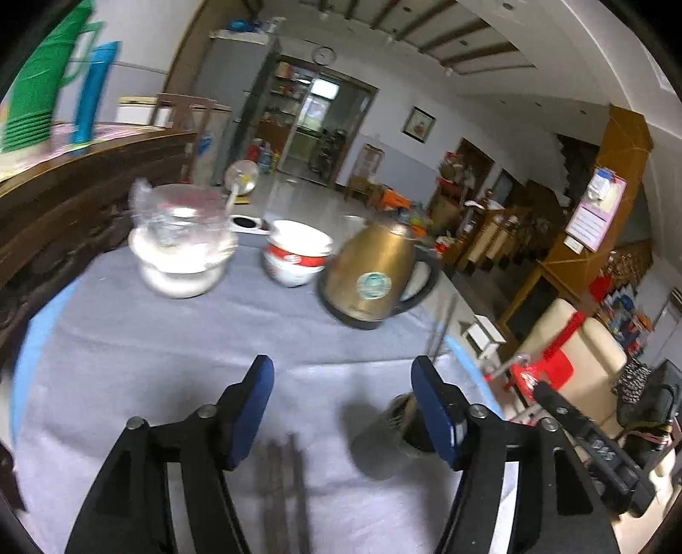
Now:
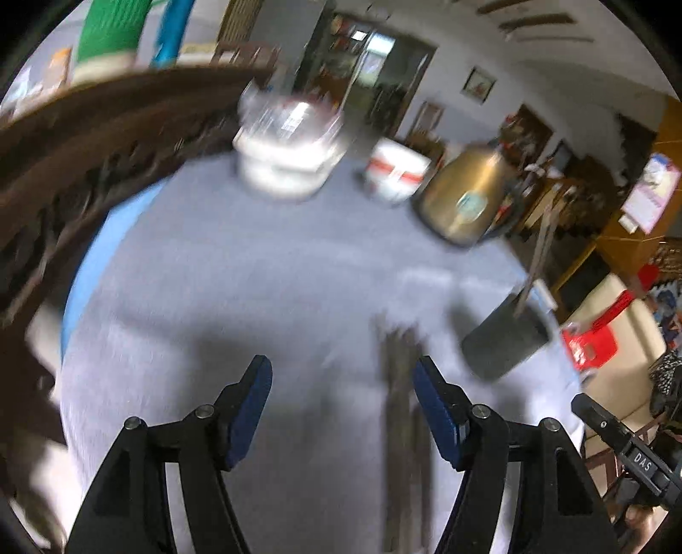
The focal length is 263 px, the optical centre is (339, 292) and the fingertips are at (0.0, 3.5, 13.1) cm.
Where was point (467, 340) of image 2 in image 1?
[357, 441]
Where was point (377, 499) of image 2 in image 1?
out of view
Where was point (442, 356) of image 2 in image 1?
[330, 459]
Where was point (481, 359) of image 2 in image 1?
[366, 463]
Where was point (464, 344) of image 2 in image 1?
[354, 445]
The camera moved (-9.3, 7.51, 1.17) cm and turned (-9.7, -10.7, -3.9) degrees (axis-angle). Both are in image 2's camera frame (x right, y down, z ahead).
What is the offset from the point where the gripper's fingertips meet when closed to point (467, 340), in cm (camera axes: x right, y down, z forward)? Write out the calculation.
Same point in image 1: (357, 441)
Lens distortion: too large to triangulate
Depth ≈ 29.6 cm
Right of the camera ≈ 16.0 cm
Down from the camera ≈ 5.9 cm
From the fingertips = (right, down, depth) - fingertips = (16.0, 5.9, 29.6) - (0.0, 3.5, 13.1) = (16.0, 2.4, 16.5) cm
Is that point where the fingertips would close? no
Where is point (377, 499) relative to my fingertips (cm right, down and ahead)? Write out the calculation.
Same point in image 1: out of view, so can't triangulate
Depth ≈ 16.1 cm
Right of the camera ≈ 3.0 cm
Down from the camera ≈ 16.7 cm
From the fingertips = (right, down, depth) - fingertips = (3.0, 16.7, 16.1) - (0.0, 3.5, 13.1) = (3.0, 13.2, 3.0) cm
Is that point where the fingertips would close? no
